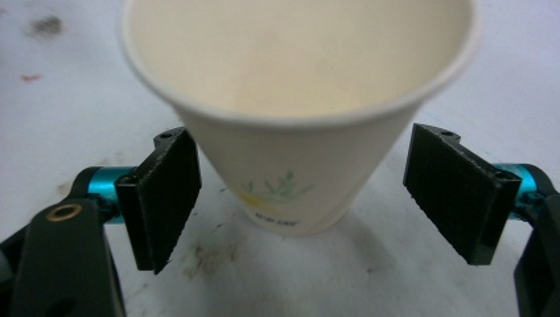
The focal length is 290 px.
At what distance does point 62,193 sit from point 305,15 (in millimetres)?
127

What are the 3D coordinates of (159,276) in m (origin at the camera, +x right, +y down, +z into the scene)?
(-0.045, 0.044, 0.106)

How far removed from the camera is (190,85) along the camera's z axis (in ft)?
0.262

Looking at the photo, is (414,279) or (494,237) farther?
(414,279)

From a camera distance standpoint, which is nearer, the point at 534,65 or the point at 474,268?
the point at 474,268

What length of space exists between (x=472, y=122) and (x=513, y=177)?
0.087 metres

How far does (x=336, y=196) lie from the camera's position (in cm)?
7.4

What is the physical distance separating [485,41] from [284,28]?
148mm

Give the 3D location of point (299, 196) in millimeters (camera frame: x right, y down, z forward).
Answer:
(5, 9, 67)

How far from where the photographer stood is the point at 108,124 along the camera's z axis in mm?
148

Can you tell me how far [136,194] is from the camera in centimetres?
6.6

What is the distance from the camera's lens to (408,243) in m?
0.109

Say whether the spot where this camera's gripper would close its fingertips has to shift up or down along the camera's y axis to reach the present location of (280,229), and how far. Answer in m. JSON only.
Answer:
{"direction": "down", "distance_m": 0.019}

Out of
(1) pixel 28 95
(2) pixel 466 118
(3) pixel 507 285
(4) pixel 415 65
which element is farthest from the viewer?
(1) pixel 28 95

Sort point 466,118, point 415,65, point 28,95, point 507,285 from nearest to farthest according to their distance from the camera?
point 415,65
point 507,285
point 466,118
point 28,95

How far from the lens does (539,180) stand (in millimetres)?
71

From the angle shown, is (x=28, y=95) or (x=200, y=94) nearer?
(x=200, y=94)

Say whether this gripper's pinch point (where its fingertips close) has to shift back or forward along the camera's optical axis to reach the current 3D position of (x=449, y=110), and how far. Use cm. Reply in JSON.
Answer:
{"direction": "forward", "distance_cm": 3.2}

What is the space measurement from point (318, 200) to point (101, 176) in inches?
2.26

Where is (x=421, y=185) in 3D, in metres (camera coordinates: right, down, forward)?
(0.046, 0.009, 0.092)

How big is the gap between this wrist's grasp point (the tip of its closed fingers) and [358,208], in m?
0.028

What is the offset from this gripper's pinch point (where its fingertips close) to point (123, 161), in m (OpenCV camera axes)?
(-0.083, -0.005, 0.023)

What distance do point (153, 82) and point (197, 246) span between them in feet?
0.266

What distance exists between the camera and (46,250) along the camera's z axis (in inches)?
2.06

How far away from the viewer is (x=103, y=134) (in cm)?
14.5

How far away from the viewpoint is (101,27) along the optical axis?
19.8 centimetres

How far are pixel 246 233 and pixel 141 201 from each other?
5.4 centimetres
